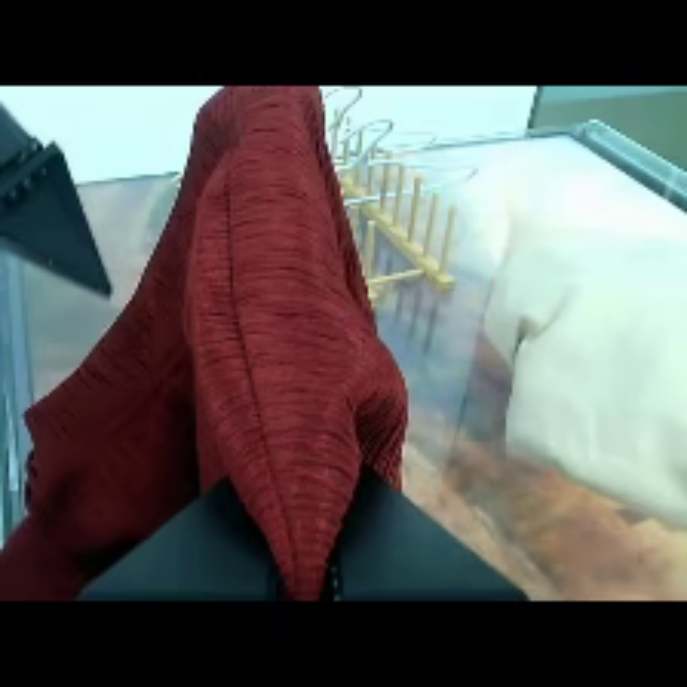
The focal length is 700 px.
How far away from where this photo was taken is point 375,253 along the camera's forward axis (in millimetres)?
945

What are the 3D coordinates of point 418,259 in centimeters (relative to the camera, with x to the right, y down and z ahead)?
(16.0, -16.1, 93.0)

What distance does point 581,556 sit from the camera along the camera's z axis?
561 mm

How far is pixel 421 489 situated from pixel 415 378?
0.519 ft

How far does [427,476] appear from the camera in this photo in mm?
623

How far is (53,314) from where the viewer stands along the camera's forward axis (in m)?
0.80

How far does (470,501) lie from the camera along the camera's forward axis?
0.60 metres

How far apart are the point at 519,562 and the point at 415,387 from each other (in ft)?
0.73

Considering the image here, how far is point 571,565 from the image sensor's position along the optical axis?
55.3cm

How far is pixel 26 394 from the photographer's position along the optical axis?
68.3 centimetres

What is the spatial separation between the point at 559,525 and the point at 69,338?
524mm

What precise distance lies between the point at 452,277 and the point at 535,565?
44.0 centimetres

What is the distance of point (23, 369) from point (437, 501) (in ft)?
1.41

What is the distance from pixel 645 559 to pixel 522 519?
9.5cm

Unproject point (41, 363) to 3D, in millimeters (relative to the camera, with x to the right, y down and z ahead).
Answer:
(-264, -18, 724)

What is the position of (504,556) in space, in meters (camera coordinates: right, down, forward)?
(0.164, 0.139, 0.557)

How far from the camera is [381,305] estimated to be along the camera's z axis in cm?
84.2

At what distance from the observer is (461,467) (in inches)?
25.02
